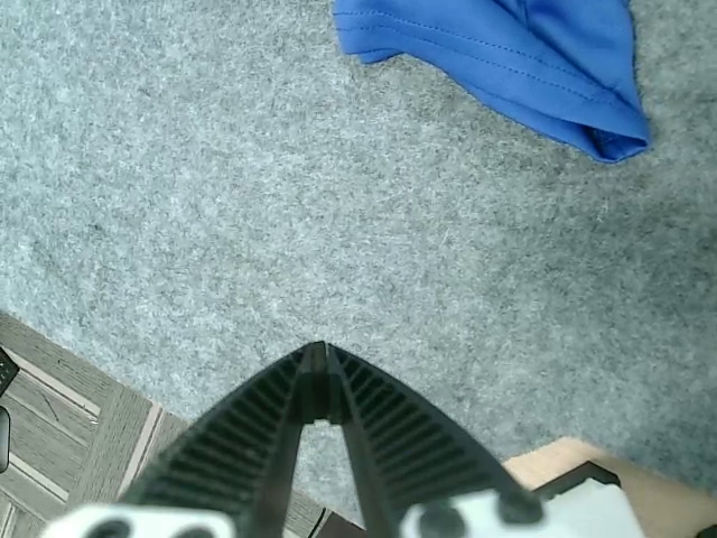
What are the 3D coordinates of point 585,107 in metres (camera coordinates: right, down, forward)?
(0.089, -0.063, 0.198)

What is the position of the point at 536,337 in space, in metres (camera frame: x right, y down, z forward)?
(0.081, 0.030, 0.228)

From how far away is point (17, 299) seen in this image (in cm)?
31.3

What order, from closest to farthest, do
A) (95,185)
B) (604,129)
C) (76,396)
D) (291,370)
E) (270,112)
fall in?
(291,370), (604,129), (270,112), (95,185), (76,396)

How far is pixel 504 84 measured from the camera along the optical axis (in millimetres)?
204

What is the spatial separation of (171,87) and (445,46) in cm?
15.1

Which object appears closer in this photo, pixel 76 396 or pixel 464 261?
pixel 464 261

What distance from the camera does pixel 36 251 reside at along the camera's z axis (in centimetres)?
30.7

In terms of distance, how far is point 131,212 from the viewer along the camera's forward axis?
0.940 ft

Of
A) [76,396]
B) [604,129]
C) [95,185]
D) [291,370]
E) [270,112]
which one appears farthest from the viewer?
[76,396]

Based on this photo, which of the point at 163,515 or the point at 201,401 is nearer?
the point at 163,515

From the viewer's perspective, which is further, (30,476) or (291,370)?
(30,476)

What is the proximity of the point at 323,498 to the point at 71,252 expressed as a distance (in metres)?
0.20

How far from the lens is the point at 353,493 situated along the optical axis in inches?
10.13

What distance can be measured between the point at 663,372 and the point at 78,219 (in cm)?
31.2

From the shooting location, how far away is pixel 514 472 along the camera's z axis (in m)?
0.23

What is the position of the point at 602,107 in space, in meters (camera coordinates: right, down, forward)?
(0.095, -0.063, 0.197)

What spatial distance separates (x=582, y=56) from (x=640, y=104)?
0.103ft

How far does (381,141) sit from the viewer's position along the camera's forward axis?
243 millimetres

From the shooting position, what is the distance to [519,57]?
19.7 centimetres

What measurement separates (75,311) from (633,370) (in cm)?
29.7

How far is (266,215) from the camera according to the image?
0.26 meters

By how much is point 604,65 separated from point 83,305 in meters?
0.30
